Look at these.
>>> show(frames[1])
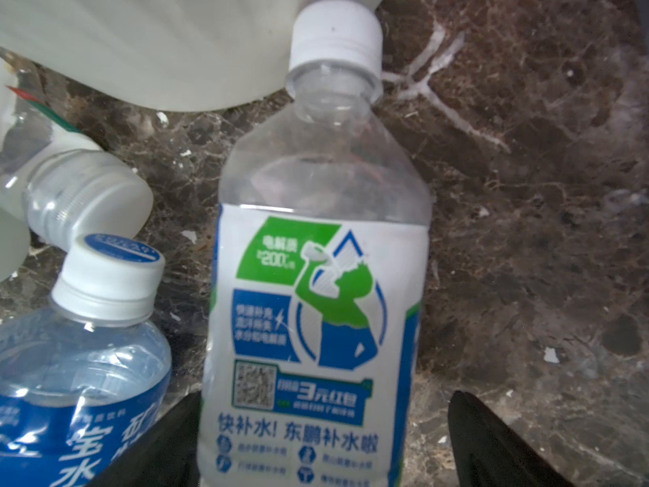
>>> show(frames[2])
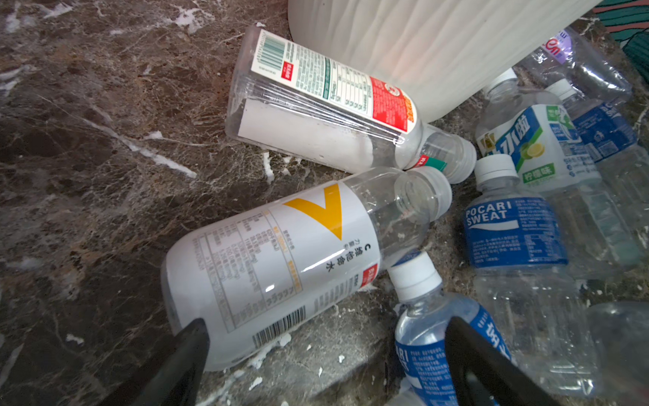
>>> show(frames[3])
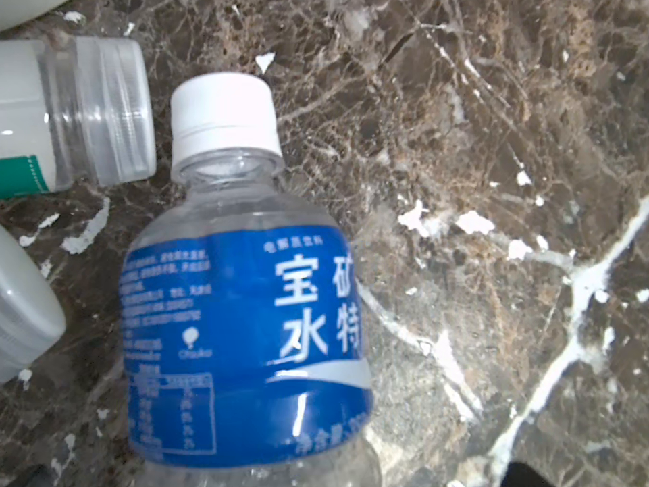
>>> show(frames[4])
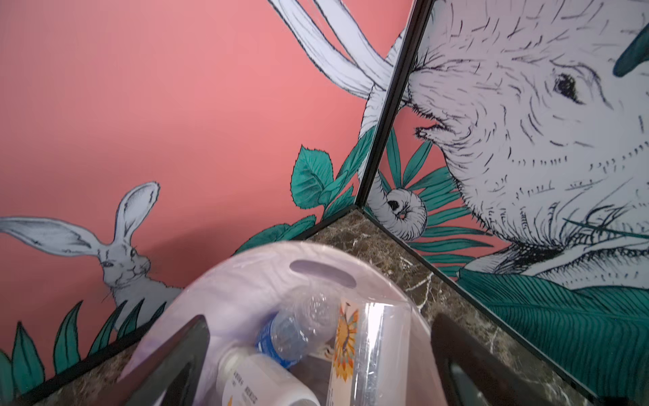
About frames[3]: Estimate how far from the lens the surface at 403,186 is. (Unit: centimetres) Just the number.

18

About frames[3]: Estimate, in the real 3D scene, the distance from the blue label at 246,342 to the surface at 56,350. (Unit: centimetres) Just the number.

9

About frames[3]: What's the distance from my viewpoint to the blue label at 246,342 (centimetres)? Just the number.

9

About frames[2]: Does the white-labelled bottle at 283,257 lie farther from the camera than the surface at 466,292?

no

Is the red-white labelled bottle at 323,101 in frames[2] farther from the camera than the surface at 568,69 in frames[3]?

no

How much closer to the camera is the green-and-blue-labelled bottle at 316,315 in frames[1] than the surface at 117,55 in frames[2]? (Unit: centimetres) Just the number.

13

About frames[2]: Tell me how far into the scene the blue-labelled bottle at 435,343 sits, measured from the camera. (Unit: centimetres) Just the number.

15

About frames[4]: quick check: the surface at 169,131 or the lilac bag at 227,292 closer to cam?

lilac bag at 227,292

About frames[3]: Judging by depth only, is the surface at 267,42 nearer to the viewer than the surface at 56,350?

no

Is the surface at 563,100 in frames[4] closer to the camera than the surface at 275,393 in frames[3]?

no

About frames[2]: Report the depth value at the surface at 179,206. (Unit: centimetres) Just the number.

18

